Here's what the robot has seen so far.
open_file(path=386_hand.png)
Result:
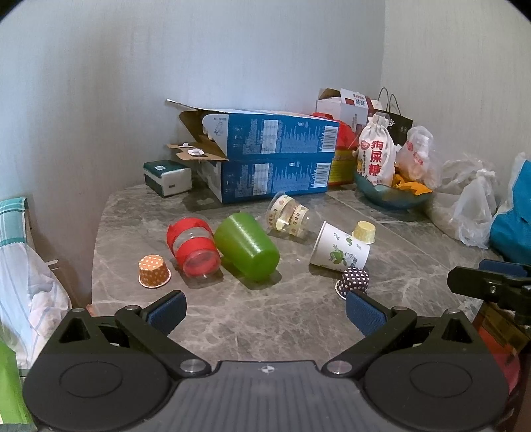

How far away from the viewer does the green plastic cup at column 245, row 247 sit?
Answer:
Roughly 328 millimeters
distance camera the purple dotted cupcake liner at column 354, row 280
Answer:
Roughly 317 millimeters
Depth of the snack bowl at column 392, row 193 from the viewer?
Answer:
Roughly 558 millimeters
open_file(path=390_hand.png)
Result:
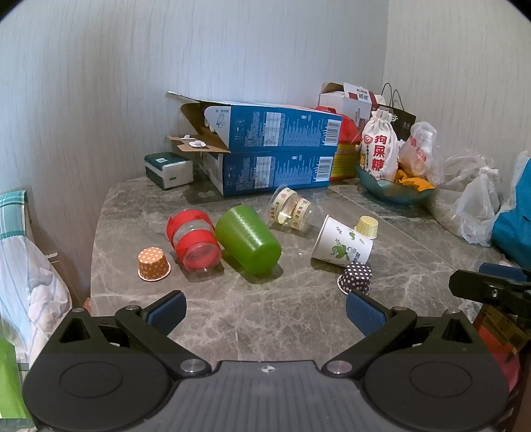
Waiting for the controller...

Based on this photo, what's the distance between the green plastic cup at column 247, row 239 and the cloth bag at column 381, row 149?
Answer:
Roughly 451 millimeters
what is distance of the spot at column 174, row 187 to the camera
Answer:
Roughly 586 millimeters
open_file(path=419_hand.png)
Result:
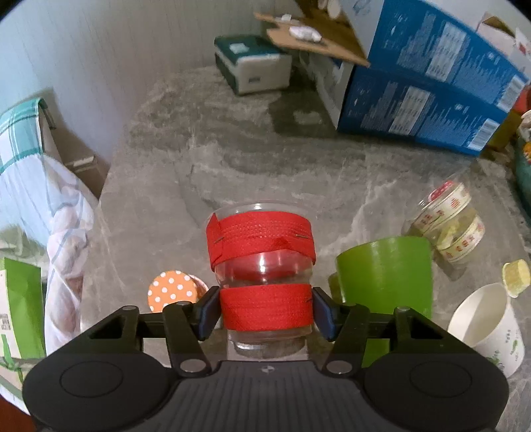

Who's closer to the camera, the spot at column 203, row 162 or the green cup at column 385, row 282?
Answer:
The green cup at column 385, row 282
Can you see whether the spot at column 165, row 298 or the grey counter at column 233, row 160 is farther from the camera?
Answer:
The grey counter at column 233, row 160
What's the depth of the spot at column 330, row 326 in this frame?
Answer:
Roughly 102 millimeters
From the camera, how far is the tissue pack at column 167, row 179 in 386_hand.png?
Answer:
Roughly 564 millimeters
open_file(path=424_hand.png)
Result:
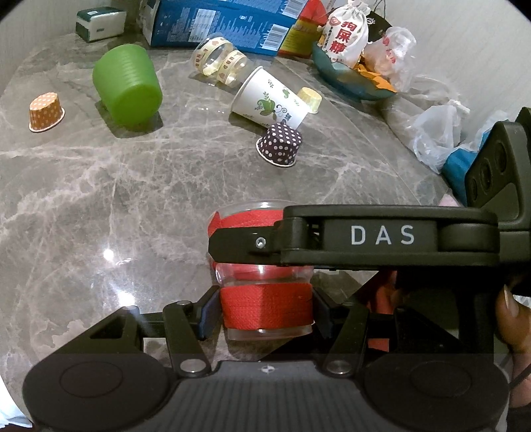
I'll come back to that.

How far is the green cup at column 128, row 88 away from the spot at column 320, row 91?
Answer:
Roughly 412 millimeters
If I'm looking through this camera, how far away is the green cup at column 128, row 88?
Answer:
Roughly 175 millimeters
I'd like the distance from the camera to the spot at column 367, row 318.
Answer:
Roughly 88 millimeters
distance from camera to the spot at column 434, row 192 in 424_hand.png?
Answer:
Roughly 444 millimeters
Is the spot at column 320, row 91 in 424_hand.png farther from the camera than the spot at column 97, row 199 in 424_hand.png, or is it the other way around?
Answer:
The spot at column 320, row 91 in 424_hand.png
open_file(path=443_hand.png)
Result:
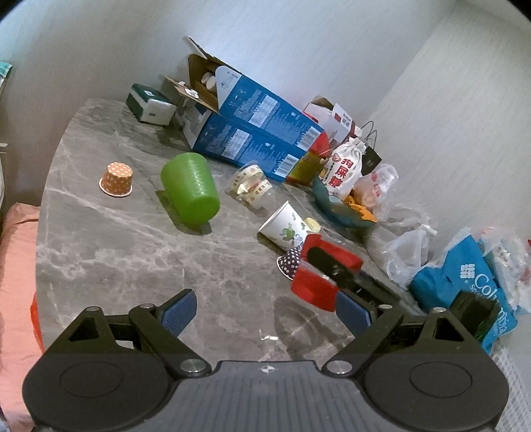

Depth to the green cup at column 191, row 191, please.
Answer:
Roughly 300 millimeters
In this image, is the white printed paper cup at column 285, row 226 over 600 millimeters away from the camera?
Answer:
No
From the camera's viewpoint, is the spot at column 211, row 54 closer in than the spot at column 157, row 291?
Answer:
No
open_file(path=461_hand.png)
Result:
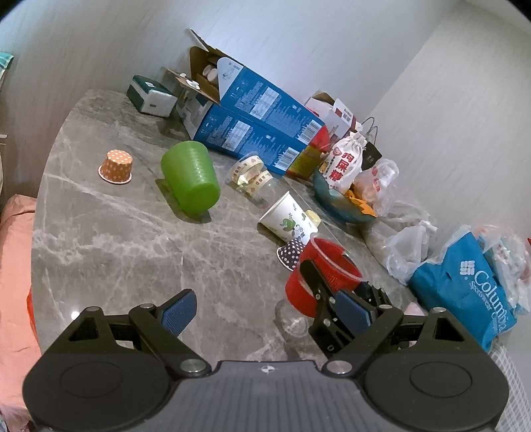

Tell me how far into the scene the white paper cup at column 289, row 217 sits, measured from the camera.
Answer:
Roughly 380 millimeters
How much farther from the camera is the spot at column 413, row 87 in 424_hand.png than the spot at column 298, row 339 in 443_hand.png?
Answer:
208 millimeters
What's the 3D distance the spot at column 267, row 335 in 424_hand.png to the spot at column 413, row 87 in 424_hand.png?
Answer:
Roughly 702 millimeters
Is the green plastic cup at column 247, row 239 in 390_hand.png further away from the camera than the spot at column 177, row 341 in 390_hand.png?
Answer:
Yes
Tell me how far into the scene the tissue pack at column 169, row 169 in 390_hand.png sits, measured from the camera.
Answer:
Roughly 553 millimeters
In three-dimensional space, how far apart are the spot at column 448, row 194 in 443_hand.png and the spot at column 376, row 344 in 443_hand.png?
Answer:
Roughly 1077 millimeters
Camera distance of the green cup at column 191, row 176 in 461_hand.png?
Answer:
Roughly 295 millimeters
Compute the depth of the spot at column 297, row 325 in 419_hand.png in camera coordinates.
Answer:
Roughly 128 millimeters
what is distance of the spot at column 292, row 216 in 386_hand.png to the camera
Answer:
Roughly 439 millimeters
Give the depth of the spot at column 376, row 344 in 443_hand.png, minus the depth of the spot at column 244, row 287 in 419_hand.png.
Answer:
-60 millimeters
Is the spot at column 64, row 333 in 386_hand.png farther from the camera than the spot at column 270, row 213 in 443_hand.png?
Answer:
No
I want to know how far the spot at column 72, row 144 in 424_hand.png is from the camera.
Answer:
Roughly 180 millimeters
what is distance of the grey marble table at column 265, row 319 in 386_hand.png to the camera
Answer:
Roughly 289 millimeters
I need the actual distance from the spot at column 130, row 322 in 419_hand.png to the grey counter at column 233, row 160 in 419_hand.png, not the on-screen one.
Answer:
Roughly 214 millimeters
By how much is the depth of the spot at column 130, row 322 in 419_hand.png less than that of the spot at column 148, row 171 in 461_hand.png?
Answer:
255 millimeters
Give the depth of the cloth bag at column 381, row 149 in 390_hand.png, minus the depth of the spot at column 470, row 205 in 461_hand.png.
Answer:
-196 millimeters
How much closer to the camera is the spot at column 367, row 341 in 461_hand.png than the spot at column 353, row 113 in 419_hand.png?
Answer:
194 millimeters
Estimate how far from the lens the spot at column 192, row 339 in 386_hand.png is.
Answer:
Roughly 254 millimeters
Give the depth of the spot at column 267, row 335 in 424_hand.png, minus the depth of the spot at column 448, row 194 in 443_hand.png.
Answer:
-699 millimeters
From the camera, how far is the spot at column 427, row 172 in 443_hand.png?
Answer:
Roughly 894 millimeters
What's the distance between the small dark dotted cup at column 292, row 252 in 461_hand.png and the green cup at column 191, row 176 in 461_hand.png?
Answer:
Roughly 178 millimeters
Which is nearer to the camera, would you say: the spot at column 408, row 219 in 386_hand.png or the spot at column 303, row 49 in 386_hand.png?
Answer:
The spot at column 408, row 219 in 386_hand.png
